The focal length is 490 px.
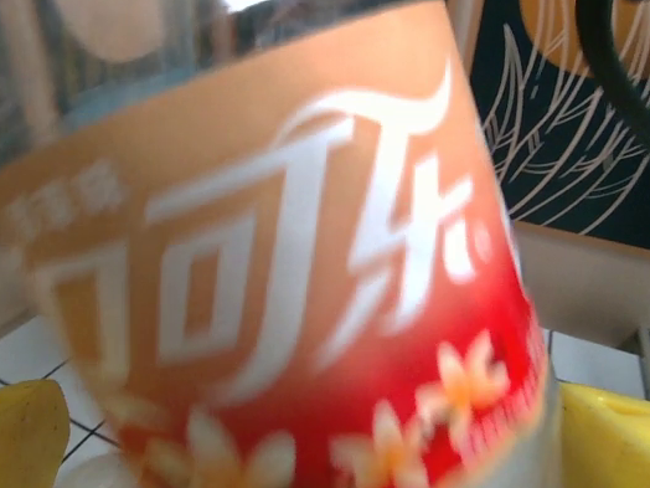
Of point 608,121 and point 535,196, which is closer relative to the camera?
point 608,121

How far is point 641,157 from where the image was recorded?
0.59 metres

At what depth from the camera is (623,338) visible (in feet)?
2.29

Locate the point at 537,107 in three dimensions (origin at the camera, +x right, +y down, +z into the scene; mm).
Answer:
(261, -168, 613)

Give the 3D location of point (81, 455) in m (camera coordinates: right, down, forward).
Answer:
(-0.229, 0.198, 0.450)

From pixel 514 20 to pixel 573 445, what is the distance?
599 millimetres

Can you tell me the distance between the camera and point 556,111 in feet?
1.99

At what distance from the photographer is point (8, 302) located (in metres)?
0.61

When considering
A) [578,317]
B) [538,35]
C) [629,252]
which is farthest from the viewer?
[578,317]

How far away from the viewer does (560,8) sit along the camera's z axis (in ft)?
1.82

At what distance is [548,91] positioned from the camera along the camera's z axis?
23.60 inches

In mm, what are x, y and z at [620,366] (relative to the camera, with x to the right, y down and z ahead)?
(352, 146, 609)

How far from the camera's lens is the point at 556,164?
0.63 meters

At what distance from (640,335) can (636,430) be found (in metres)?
0.70

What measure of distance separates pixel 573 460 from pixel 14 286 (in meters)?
0.70

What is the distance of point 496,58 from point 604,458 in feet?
2.01

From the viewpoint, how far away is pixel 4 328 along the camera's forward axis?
0.59m

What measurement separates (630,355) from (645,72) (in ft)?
1.10

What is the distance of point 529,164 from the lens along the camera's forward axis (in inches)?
25.46

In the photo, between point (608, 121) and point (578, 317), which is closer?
point (608, 121)

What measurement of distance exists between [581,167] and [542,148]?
5.0cm

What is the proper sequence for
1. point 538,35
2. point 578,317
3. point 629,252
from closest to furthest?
point 538,35
point 629,252
point 578,317

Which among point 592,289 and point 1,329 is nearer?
point 1,329
